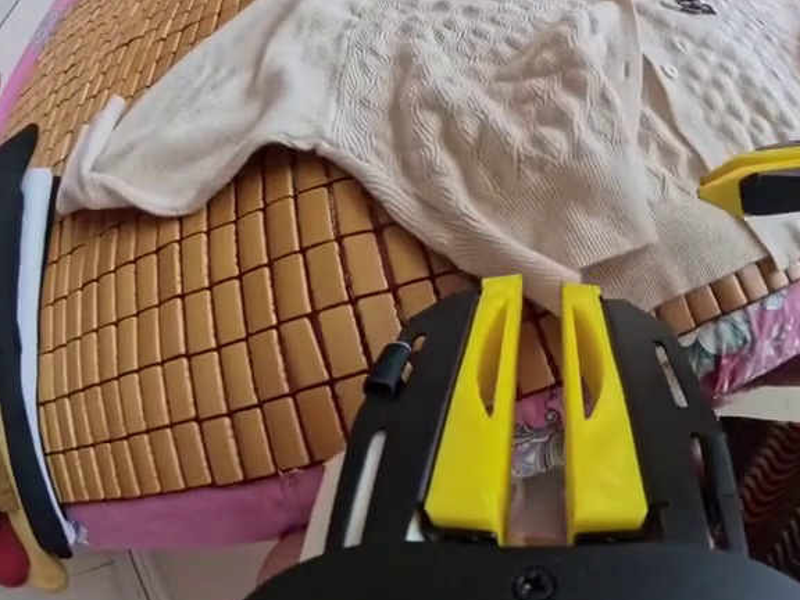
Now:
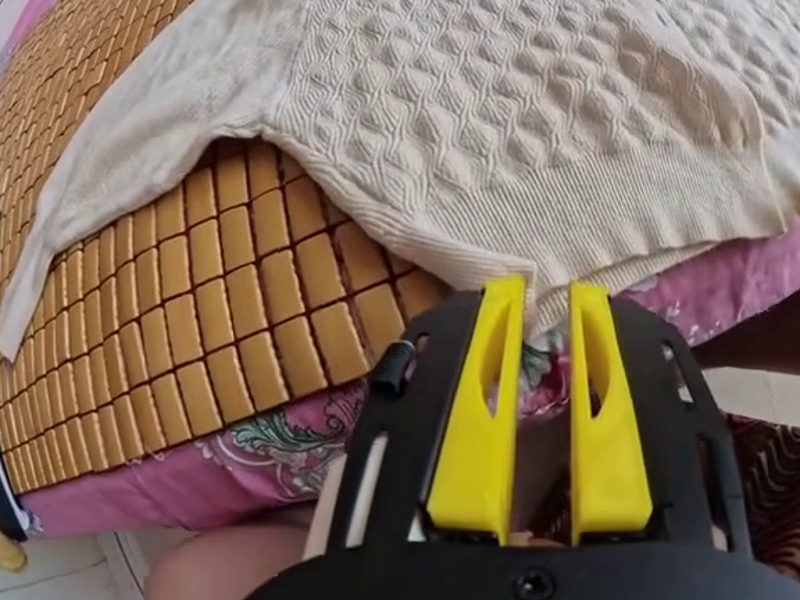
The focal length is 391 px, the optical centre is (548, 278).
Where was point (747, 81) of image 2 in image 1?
[752, 131]
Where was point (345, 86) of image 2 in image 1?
[388, 108]
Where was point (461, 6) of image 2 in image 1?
[488, 42]
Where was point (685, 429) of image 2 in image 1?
on the gripper
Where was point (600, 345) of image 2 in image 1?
moved
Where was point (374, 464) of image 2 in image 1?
on the gripper
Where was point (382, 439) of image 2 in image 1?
on the gripper
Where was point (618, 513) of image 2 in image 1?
on the gripper
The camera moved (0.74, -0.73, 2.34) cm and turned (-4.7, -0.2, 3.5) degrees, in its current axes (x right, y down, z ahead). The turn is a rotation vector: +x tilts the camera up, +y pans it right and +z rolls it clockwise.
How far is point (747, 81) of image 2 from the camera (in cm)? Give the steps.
Match in image 1: (752, 131)
Lens distortion: too large to triangulate
Depth: about 26.4 cm
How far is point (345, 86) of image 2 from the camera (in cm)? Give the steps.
Match in image 1: (388, 108)
Lens distortion: too large to triangulate
Depth: about 20.8 cm
